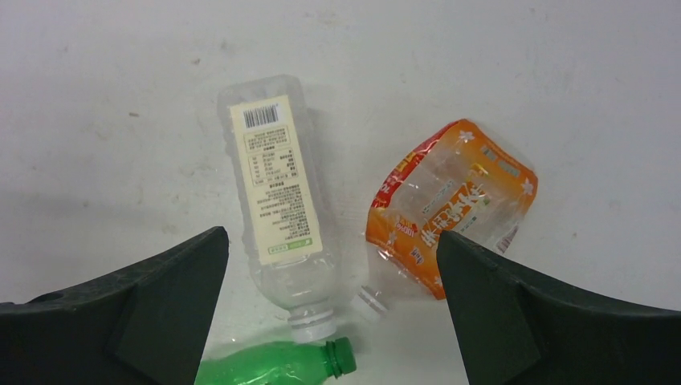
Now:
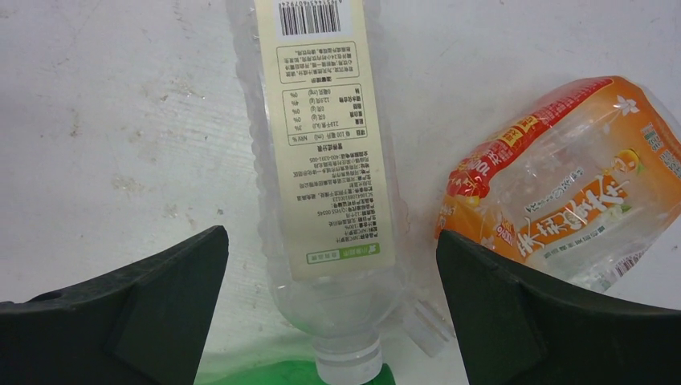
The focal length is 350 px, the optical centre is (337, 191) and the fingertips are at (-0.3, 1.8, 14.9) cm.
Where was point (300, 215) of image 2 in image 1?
[262, 225]
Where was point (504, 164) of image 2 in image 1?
[398, 183]
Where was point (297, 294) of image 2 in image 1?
[267, 276]
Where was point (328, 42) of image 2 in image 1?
[272, 128]
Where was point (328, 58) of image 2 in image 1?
[272, 136]
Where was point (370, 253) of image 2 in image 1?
[306, 245]
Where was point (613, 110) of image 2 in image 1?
[459, 140]
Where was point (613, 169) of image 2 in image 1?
[470, 177]
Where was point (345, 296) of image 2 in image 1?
[297, 274]
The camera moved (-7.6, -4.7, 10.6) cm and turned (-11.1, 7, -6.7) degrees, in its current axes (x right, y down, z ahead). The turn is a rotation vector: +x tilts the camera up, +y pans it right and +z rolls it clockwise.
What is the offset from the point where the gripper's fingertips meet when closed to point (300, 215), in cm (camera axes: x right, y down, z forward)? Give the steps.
Same point in image 1: (262, 225)
Lens distortion: small
With the camera's turn undone = (262, 225) rotated by (11.1, -7, 6.7) degrees = (216, 145)
Disparity in x = 216 - 300 = -84 px
Pixels from centre = 216 - 337 = -121 px
Depth = (focal length * move right - pixels from centre * move ahead) / disparity = (350 * (-7.6) - (-121) * 10.6) / (-84) = (-2660 - (-1282.6)) / (-84) = -1377.4 / (-84) = 16.4 cm
Right of the camera = (x - centre x) * depth / focal length = (300 - 337) * 16.4 / 350 = -1.7 cm
Down from the camera = (y - centre y) * depth / focal length = (215 - 191) * 16.4 / 350 = 1.1 cm
From the fingertips = (right, down, depth) - fingertips = (-1.7, 1.1, 16.4) - (-0.3, 1.8, 14.9) = (-1.4, -0.7, 1.5) cm
Would closing now pinch that exact spot? maybe
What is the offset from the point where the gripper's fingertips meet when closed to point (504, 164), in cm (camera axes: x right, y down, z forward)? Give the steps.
Same point in image 1: (398, 183)
Lens distortion: small
With the camera's turn undone = (398, 183) rotated by (11.1, -7, 6.7) degrees = (360, 119)
Disparity in x = 360 - 504 = -144 px
Pixels from centre = 360 - 337 = 23 px
Depth = (focal length * move right - pixels from centre * move ahead) / disparity = (350 * (-7.6) - 23 * 10.6) / (-144) = (-2660 - 243.8) / (-144) = -2903.8 / (-144) = 20.2 cm
Right of the camera = (x - centre x) * depth / focal length = (504 - 337) * 20.2 / 350 = 9.6 cm
Down from the camera = (y - centre y) * depth / focal length = (164 - 191) * 20.2 / 350 = -1.6 cm
From the fingertips = (right, down, depth) - fingertips = (9.6, -1.6, 20.2) - (-0.3, 1.8, 14.9) = (9.9, -3.4, 5.3) cm
Would closing now pinch that exact spot? no
